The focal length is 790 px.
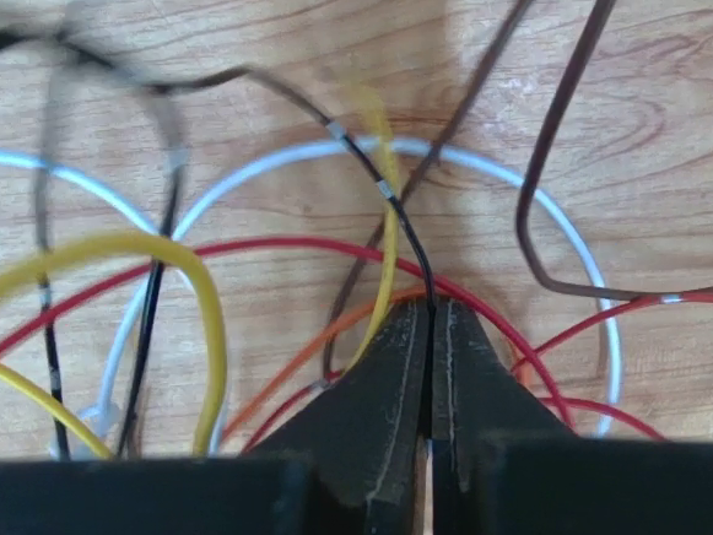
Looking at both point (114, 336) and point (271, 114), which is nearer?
point (271, 114)

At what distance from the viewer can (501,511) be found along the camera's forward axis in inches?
1.34

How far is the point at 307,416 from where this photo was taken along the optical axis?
93 millimetres

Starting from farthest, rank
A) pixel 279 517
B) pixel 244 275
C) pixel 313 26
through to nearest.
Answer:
pixel 244 275, pixel 313 26, pixel 279 517

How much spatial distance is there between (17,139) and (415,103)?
67 mm

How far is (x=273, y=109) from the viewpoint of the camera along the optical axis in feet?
0.441

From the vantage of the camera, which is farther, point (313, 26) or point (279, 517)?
point (313, 26)

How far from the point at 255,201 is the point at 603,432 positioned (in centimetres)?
8.7

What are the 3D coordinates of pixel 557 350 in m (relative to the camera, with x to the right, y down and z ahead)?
(0.041, 0.017, 0.157)

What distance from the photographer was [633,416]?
0.164 m

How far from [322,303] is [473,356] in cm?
4.7

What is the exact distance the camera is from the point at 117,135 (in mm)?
137

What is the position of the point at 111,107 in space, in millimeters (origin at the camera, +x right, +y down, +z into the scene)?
(-40, -27, 135)

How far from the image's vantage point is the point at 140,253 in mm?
142

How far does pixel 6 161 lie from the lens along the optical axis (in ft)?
0.456

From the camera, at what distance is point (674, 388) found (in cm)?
16.1

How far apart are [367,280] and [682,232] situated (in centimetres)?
6.0

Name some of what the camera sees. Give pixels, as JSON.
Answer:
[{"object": "black cable", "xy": [398, 206]}]
